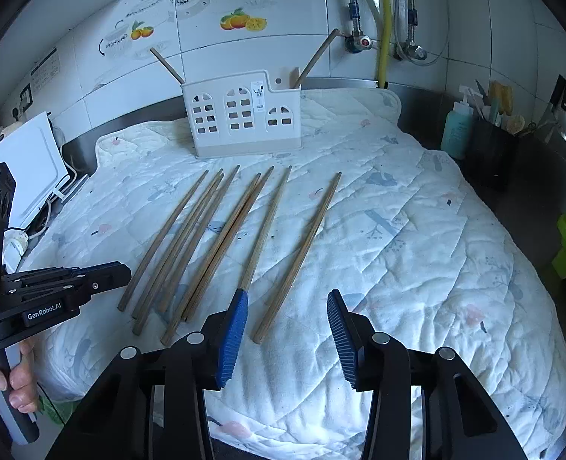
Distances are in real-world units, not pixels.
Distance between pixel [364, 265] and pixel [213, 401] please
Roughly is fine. 0.15 m
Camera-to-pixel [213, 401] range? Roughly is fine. 0.11 m
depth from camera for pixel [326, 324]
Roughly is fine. 0.15 m
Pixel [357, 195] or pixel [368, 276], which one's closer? Pixel [368, 276]
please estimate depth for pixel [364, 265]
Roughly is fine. 0.18 m
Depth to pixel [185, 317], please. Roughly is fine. 0.16 m
